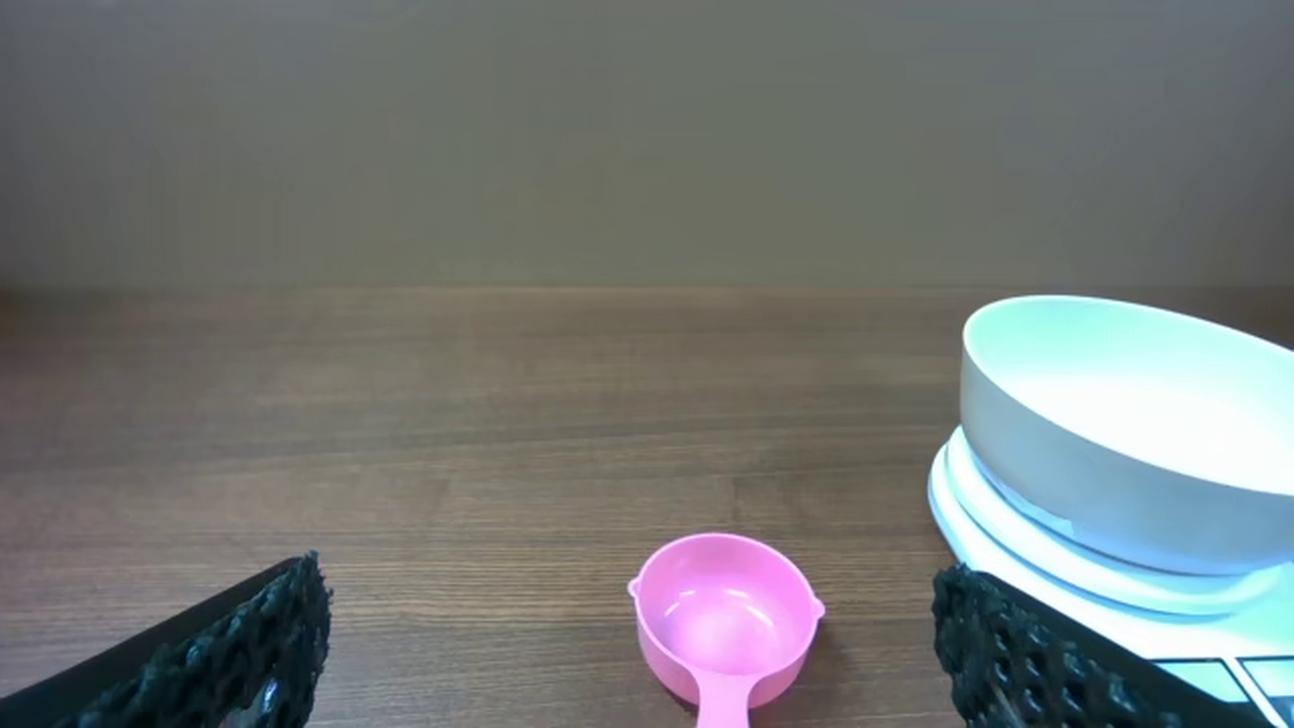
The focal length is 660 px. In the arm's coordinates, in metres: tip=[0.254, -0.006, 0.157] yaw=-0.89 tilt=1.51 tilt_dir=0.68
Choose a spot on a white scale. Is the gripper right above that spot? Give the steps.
White scale: pixel (1090, 567)
Going straight down, the gripper lands: below the image
Gap right in the image ≈ 0.190 m
Gap up in the image ≈ 0.133 m
Image right, in the arm's axes = (cos(yaw), sin(yaw)) = (cos(-0.89), sin(-0.89)) = (0.629, -0.777)
Image up, in the arm's axes = (-sin(yaw), cos(yaw)) = (0.777, 0.629)
Move = gap right × image right + gap up × image up = 0.190 × (0.629, -0.777) + 0.133 × (0.777, 0.629) = (0.223, -0.064) m
New position = tip + move = (0.254, -0.006) + (0.223, -0.064) = (0.477, -0.070) m
Length of the move = √(0.223² + (-0.064)²) = 0.232 m
Lined up (within 0.02 m)? 0.232 ≥ 0.02, so no
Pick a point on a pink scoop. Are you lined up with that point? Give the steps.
Pink scoop: pixel (724, 627)
Going straight down, the gripper lands: below the image
Gap right in the image ≈ 0.035 m
Gap up in the image ≈ 0.125 m
Image right, in the arm's axes = (cos(yaw), sin(yaw)) = (cos(-0.89), sin(-0.89)) = (0.629, -0.777)
Image up, in the arm's axes = (-sin(yaw), cos(yaw)) = (0.777, 0.629)
Move = gap right × image right + gap up × image up = 0.035 × (0.629, -0.777) + 0.125 × (0.777, 0.629) = (0.119, 0.051) m
New position = tip + move = (0.254, -0.006) + (0.119, 0.051) = (0.373, 0.045) m
Length of the move = √(0.119² + 0.051²) = 0.129 m
Lined up (within 0.02 m)? 0.129 ≥ 0.02, so no
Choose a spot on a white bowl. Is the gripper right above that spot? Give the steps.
White bowl: pixel (1123, 423)
Going straight down, the gripper lands: below the image
Gap right in the image ≈ 0.264 m
Gap up in the image ≈ 0.232 m
Image right, in the arm's axes = (cos(yaw), sin(yaw)) = (cos(-0.89), sin(-0.89)) = (0.629, -0.777)
Image up, in the arm's axes = (-sin(yaw), cos(yaw)) = (0.777, 0.629)
Move = gap right × image right + gap up × image up = 0.264 × (0.629, -0.777) + 0.232 × (0.777, 0.629) = (0.346, -0.059) m
New position = tip + move = (0.254, -0.006) + (0.346, -0.059) = (0.600, -0.065) m
Length of the move = √(0.346² + (-0.059)²) = 0.351 m
Lined up (within 0.02 m)? 0.351 ≥ 0.02, so no
